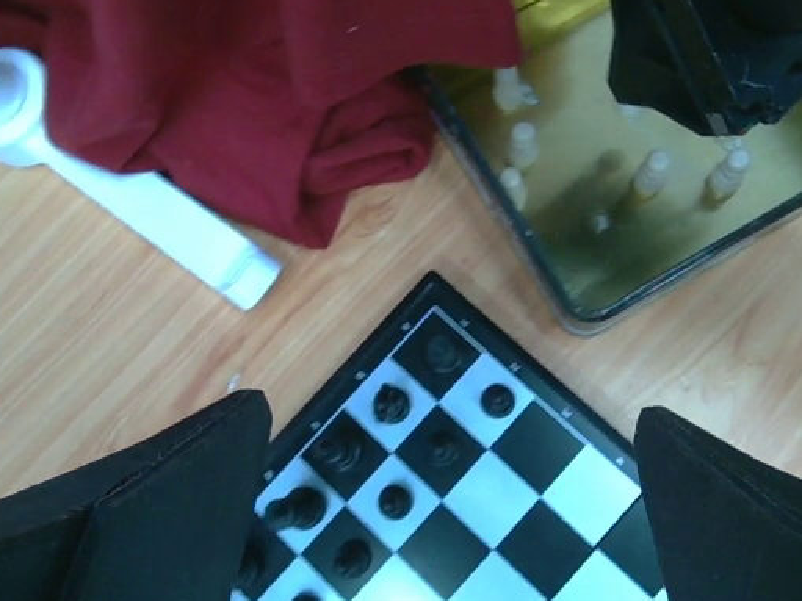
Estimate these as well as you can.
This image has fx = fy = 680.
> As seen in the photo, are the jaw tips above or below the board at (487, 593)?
Above.
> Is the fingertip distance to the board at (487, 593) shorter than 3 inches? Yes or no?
No.
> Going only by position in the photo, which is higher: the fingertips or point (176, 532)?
The fingertips.
